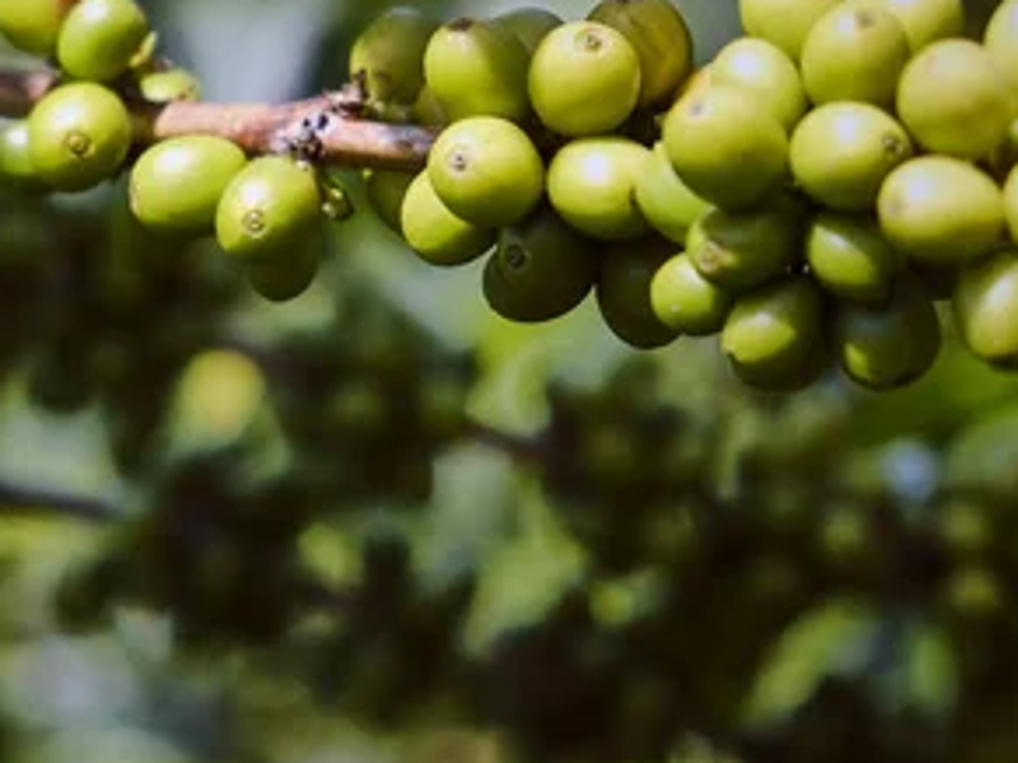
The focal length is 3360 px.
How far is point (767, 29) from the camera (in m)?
0.36
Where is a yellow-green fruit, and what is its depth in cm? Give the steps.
Position in the image: (942, 211)
Endpoints: (879, 197), (1005, 222)
Span in pixels = √((1005 - 879)² + (222 - 197)²) = 128 px
True span ≈ 1.3 cm
Depth = focal length · true span / span in pixels = 3360 · 1.3 / 128 = 34.1 cm
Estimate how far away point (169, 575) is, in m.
0.57
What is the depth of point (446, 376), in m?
0.55
